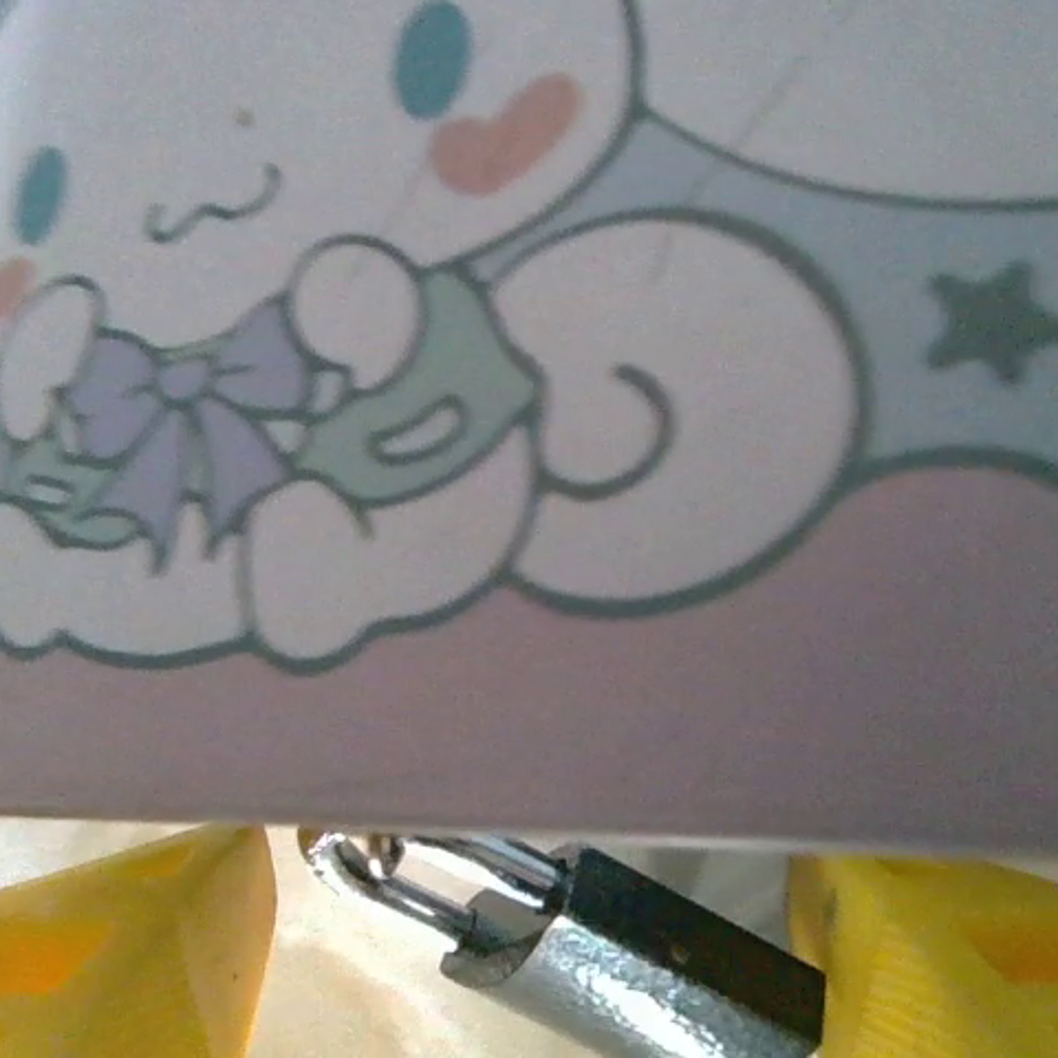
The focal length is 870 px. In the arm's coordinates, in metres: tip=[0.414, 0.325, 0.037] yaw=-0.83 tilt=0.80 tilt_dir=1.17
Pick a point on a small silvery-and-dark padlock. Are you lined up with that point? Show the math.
Small silvery-and-dark padlock: pixel (613, 946)
Going straight down, the gripper lands at: (530, 865)
Offset right in the image ≈ 0.010 m
Offset up in the image ≈ -0.007 m
Image right, in the arm's axes = (cos(yaw), sin(yaw)) = (cos(-0.83), sin(-0.83)) = (0.675, -0.738)
Image up, in the arm's axes = (-sin(yaw), cos(yaw)) = (0.738, 0.675)
Move = offset right * image right + offset up * image up = 0.010 * (0.675, -0.738) + (-0.007) * (0.738, 0.675) = (0.002, -0.012) m
Target = tip + move = (0.414, 0.325) + (0.002, -0.012) = (0.416, 0.313) m
Length of the move = sqrt(0.002^2 + (-0.012)^2) = 0.012 m
Lined up (within 0.02 m)? 0.012 < 0.02, so yes
